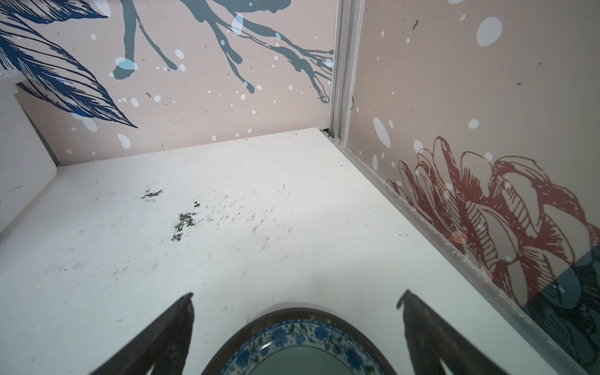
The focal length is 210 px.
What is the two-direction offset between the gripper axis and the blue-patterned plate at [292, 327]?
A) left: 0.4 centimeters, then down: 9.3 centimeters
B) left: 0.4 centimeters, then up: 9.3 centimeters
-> A
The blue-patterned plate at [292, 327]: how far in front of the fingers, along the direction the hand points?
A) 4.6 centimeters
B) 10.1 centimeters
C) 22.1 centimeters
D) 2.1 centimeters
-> A
